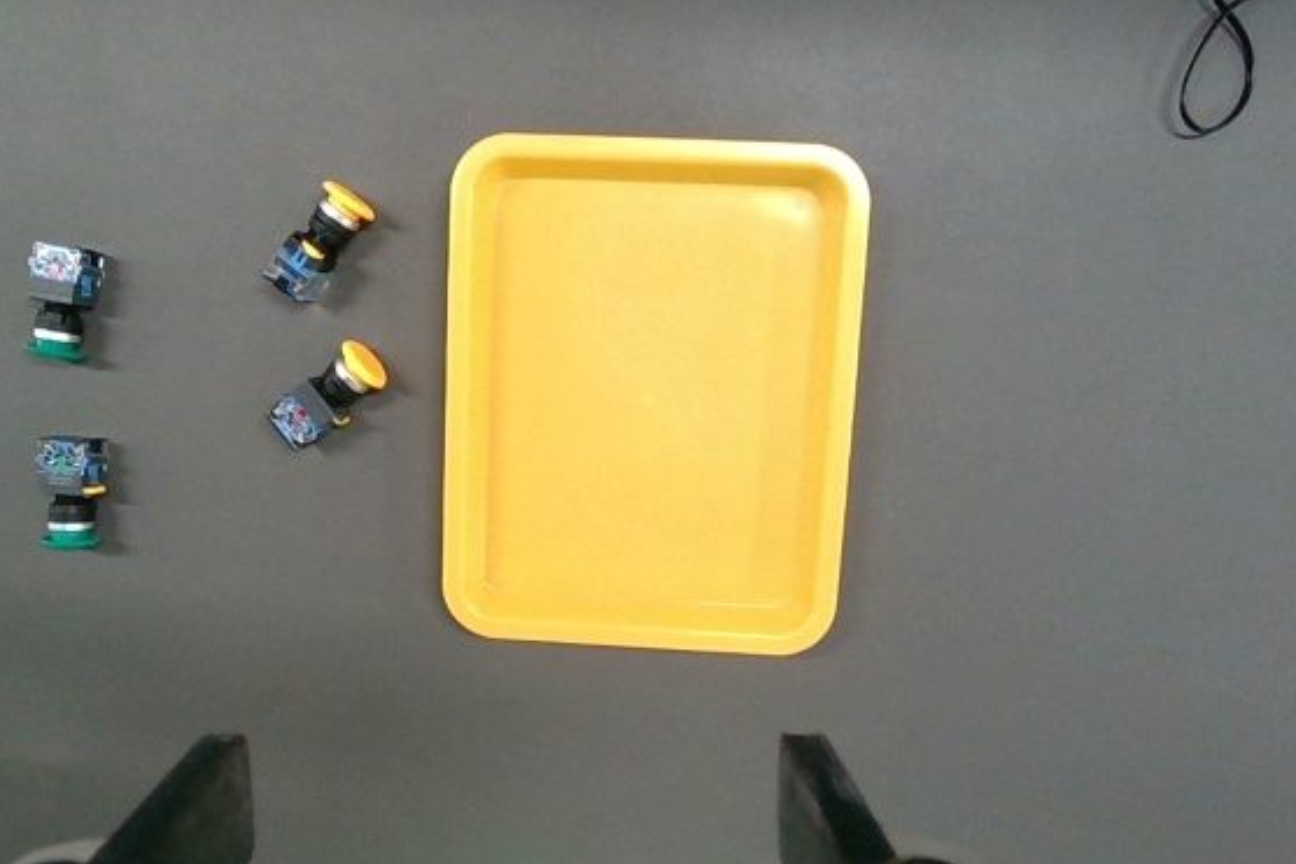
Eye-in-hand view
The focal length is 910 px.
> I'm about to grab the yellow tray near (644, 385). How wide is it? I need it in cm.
approximately 26.6 cm
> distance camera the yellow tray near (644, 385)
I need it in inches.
approximately 24.1 in
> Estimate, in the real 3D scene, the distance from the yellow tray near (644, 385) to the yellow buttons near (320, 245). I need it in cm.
approximately 23.3 cm
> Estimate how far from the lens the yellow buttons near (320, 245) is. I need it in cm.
approximately 58.8 cm
